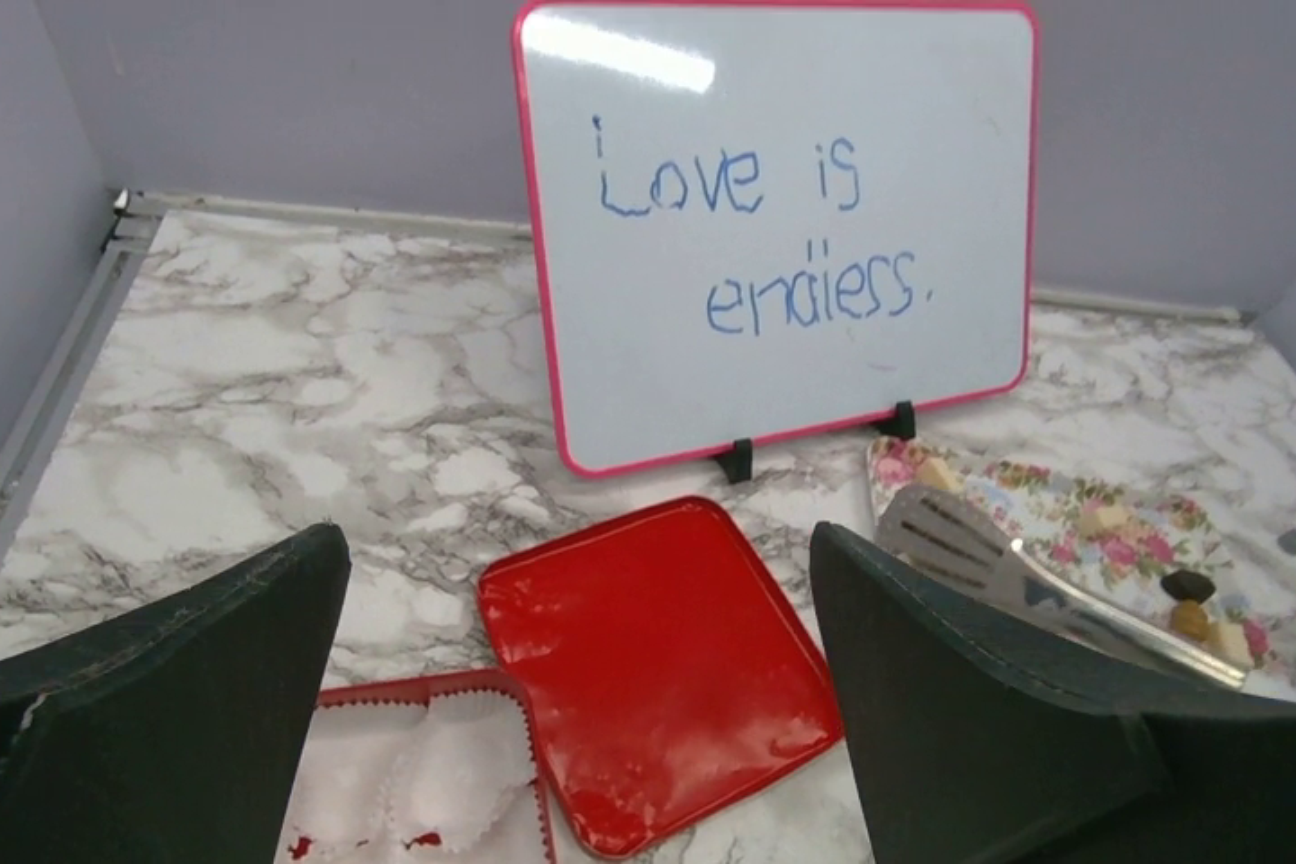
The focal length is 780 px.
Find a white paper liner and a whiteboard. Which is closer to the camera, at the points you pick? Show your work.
White paper liner: pixel (465, 769), depth ≈ 40.7 cm
Whiteboard: pixel (778, 153), depth ≈ 53.2 cm
Comparison: 40.7 < 53.2
Closer to the camera: white paper liner
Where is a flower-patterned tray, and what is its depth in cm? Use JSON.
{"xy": [1034, 499], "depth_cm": 61.7}
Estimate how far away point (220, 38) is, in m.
0.57
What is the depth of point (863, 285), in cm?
57.9
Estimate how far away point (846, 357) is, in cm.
58.6
